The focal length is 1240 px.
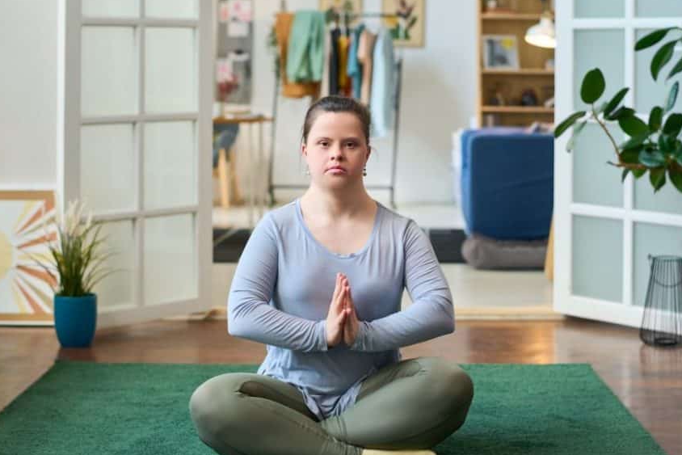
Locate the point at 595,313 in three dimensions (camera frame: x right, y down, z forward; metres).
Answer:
(1.08, 0.37, 5.23)

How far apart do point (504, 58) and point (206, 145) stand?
5.30 m

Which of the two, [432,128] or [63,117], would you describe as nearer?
[63,117]

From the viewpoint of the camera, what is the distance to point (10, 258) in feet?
16.8

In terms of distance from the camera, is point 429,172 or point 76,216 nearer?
point 76,216

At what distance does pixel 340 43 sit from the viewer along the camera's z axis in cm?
920

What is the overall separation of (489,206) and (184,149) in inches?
89.4

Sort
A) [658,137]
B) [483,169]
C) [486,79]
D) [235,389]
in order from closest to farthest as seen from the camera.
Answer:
[235,389] → [658,137] → [483,169] → [486,79]

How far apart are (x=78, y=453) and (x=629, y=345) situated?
2.38 metres

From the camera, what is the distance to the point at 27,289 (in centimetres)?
513

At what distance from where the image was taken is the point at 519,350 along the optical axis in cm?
472

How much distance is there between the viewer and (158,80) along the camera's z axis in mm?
5189

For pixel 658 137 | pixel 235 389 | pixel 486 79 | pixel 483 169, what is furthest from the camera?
pixel 486 79

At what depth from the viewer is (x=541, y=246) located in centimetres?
690

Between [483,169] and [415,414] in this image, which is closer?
[415,414]

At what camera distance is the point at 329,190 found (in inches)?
123

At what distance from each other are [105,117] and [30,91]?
39cm

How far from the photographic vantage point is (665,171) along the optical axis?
4.64 meters

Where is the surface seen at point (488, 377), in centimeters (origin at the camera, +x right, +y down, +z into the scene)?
(50, 51, 422)

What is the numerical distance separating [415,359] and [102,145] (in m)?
2.34

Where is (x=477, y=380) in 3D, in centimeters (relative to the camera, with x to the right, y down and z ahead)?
(46, 51, 417)

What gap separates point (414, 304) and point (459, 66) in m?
7.73

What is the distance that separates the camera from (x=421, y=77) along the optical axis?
1056 centimetres
